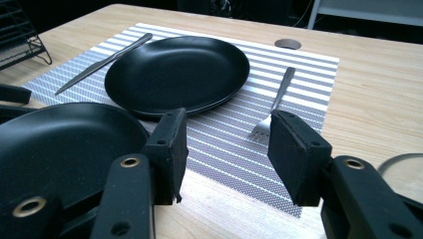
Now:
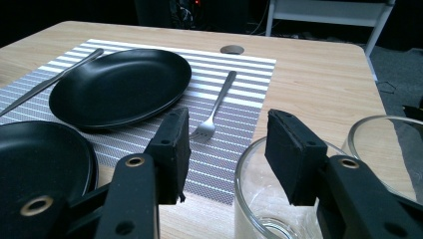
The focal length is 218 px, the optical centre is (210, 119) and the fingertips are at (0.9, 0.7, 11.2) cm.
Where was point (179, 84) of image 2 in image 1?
[235, 76]
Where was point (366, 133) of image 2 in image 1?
out of view
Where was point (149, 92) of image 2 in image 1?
[203, 82]
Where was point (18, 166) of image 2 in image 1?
[78, 147]
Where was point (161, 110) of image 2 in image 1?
[217, 103]
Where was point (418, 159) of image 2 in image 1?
out of view
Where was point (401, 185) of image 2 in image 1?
out of view
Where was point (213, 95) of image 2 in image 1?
[271, 92]
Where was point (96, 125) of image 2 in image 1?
[149, 113]
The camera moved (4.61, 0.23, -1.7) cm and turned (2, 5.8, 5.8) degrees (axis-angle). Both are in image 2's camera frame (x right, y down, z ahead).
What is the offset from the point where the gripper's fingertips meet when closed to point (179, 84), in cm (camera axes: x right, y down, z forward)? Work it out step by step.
In image 1: (235, 76)
Lens distortion: small
Corrected for the turn = (235, 76) rotated by (-2, -5.8, -5.8) degrees = (209, 83)
Parallax in x = 209 - 179 = 30 px
Pixels from centre = 209 - 210 = -1 px
Depth = (focal length * move right - pixels from centre * move ahead) / parallax = (218 * 4.61 - (-1) * (-1.7)) / 30 = (1004.98 - 1.7) / 30 = 1003.28 / 30 = 33.4 cm
Right of the camera ~ -4.9 cm
Down from the camera ~ -5.5 cm
Offset = (right, down, depth) - fingertips = (-4.9, -5.5, 33.4) - (0.9, 0.7, 11.2) = (-5.8, -6.2, 22.2) cm
Between the fingers? no
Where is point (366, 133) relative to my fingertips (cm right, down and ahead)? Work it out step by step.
In image 1: out of view, so can't triangulate
Depth by eye ~ 13.1 cm
Right of the camera = (x - centre x) * depth / focal length = (366 - 210) * 13.1 / 218 = 9.4 cm
Down from the camera = (y - centre y) * depth / focal length = (133 - 119) * 13.1 / 218 = 0.8 cm
Offset = (right, down, depth) - fingertips = (9.4, 0.8, 13.1) - (0.9, 0.7, 11.2) = (8.5, 0.1, 1.9) cm
Between the fingers? no
